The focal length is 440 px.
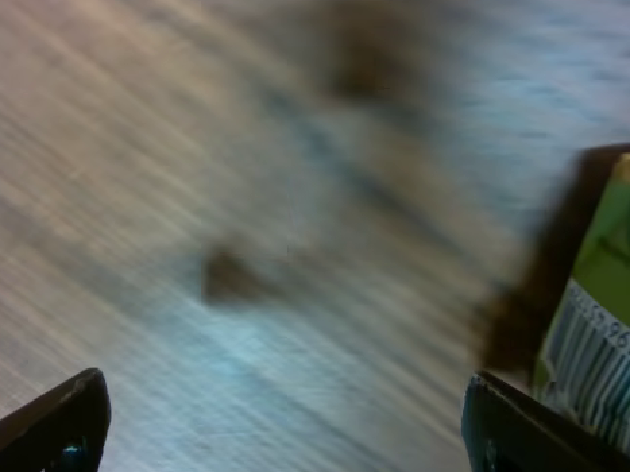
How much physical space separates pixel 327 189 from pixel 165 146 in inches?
1.64

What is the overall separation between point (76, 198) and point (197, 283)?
0.041 m

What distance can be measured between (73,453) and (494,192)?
0.100m

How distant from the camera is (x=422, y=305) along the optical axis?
0.106m

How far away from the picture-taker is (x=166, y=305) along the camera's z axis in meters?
0.118

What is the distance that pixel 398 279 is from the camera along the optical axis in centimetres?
10.6

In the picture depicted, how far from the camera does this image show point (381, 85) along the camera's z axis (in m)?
0.095

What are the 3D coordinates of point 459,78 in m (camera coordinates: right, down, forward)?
(0.030, -0.032, 0.092)

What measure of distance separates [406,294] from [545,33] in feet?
0.201

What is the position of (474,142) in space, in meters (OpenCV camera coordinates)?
(0.033, -0.020, 0.095)

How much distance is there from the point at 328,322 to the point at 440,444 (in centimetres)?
4.3

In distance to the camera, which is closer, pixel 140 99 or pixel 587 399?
pixel 587 399

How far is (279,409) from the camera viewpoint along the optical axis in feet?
0.397

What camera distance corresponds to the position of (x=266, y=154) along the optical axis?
10.3 cm

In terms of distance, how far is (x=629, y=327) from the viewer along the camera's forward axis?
7.8cm

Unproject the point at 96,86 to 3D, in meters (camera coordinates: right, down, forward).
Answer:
(-0.055, -0.037, 0.105)

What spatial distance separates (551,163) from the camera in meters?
0.094

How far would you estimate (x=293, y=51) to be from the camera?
0.096m

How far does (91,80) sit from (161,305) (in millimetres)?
61

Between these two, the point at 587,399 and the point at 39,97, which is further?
the point at 39,97

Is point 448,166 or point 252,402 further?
point 252,402
